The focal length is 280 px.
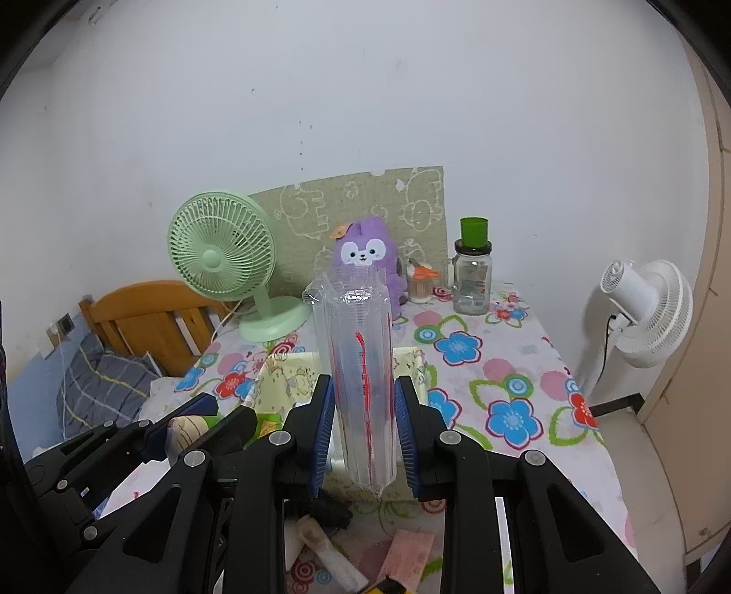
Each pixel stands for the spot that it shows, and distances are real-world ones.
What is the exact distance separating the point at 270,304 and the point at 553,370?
575mm

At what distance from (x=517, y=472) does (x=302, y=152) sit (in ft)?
2.11

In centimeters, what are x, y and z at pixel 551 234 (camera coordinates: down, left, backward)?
(-19.4, -46.3, -56.1)

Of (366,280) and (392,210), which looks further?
(392,210)

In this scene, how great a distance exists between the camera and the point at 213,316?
781mm

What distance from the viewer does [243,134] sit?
51.3cm

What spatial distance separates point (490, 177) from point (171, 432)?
66.4cm

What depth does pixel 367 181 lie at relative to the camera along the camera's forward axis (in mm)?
562

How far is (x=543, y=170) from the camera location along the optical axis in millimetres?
488

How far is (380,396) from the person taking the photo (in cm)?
10.6

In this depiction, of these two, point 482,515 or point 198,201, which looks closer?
point 482,515

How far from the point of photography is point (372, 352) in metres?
0.10

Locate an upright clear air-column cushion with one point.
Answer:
(361,361)

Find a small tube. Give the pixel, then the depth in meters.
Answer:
(325,548), 0.193 meters

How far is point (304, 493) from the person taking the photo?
0.06m

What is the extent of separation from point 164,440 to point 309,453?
9.3 cm

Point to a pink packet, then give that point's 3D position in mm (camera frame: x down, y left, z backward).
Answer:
[406, 548], at (228, -42, -200)

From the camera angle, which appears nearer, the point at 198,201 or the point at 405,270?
the point at 198,201

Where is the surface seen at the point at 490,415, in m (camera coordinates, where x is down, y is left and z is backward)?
(0.136, -0.170, -0.331)

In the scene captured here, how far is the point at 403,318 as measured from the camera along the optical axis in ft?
1.85
